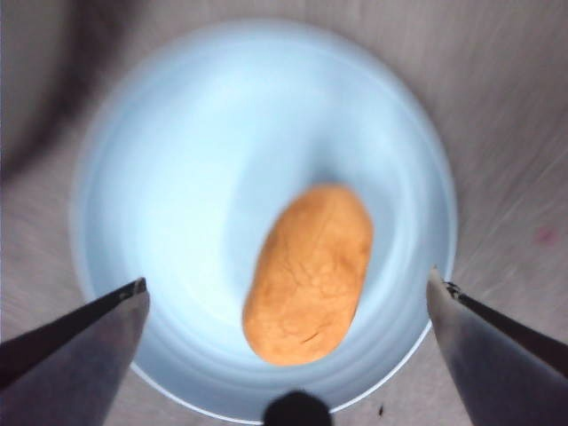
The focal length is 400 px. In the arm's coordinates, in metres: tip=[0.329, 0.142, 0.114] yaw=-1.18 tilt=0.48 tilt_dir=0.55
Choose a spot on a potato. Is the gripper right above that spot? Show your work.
Potato: at (303, 301)
Spot straight below the gripper: (297, 280)
Gap right in the image ≈ 0.002 m
Gap up in the image ≈ -0.008 m
Image right, in the arm's axes = (cos(yaw), sin(yaw)) = (cos(-1.18), sin(-1.18)) = (0.381, -0.925)
Image up, in the arm's axes = (-sin(yaw), cos(yaw)) = (0.925, 0.381)
Move = gap right × image right + gap up × image up = 0.002 × (0.381, -0.925) + (-0.008) × (0.925, 0.381) = (-0.007, -0.005) m
Goal = tip + move = (0.329, 0.142) + (-0.007, -0.005) = (0.322, 0.137) m
Length of the move = √((-0.007)² + (-0.005)²) = 0.009 m
Lined up (within 0.02 m)? 0.009 < 0.02, so yes
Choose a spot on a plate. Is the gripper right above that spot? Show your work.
Plate: at (249, 113)
Spot straight below the gripper: (297, 280)
Gap right in the image ≈ -0.030 m
Gap up in the image ≈ 0.091 m
Image right, in the arm's axes = (cos(yaw), sin(yaw)) = (cos(-1.18), sin(-1.18)) = (0.381, -0.925)
Image up, in the arm's axes = (-sin(yaw), cos(yaw)) = (0.925, 0.381)
Move = gap right × image right + gap up × image up = -0.030 × (0.381, -0.925) + 0.091 × (0.925, 0.381) = (0.073, 0.062) m
Goal = tip + move = (0.329, 0.142) + (0.073, 0.062) = (0.402, 0.204) m
Length of the move = √(0.073² + 0.062²) = 0.096 m
Lined up (within 0.02 m)? 0.096 ≥ 0.02, so no
